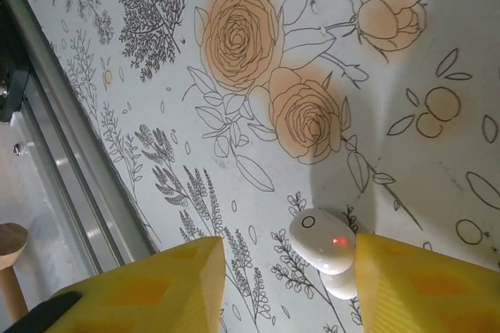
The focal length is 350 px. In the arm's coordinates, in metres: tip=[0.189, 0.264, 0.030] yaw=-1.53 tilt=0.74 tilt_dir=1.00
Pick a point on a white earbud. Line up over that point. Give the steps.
White earbud: at (322, 243)
Spot straight below the gripper: (308, 241)
Error right in the picture ≈ 0.004 m
Error up in the picture ≈ 0.000 m
Picture right, in the arm's axes = (cos(yaw), sin(yaw)) = (cos(-1.53), sin(-1.53)) = (0.041, -0.999)
Picture up, in the arm's axes = (-sin(yaw), cos(yaw)) = (0.999, 0.041)
Move = error right × picture right + error up × picture up = 0.004 × (0.041, -0.999) + 0.000 × (0.999, 0.041) = (0.000, -0.004) m
Goal = tip + move = (0.189, 0.264) + (0.000, -0.004) = (0.189, 0.260) m
Distance to move = √(0.000² + (-0.004)²) = 0.004 m
Lined up already (within 0.02 m)? 0.004 < 0.02, so yes
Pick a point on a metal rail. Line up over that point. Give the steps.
Metal rail: at (62, 175)
Spot straight below the gripper: (308, 241)
Error right in the picture ≈ -0.215 m
Error up in the picture ≈ -0.004 m
Picture right, in the arm's axes = (cos(yaw), sin(yaw)) = (cos(-1.53), sin(-1.53)) = (0.041, -0.999)
Picture up, in the arm's axes = (-sin(yaw), cos(yaw)) = (0.999, 0.041)
Move = error right × picture right + error up × picture up = -0.215 × (0.041, -0.999) + (-0.004) × (0.999, 0.041) = (-0.013, 0.215) m
Goal = tip + move = (0.189, 0.264) + (-0.013, 0.215) = (0.176, 0.479) m
Distance to move = √((-0.013)² + 0.215²) = 0.215 m
Lined up already (within 0.02 m)? 0.215 ≥ 0.02, so no
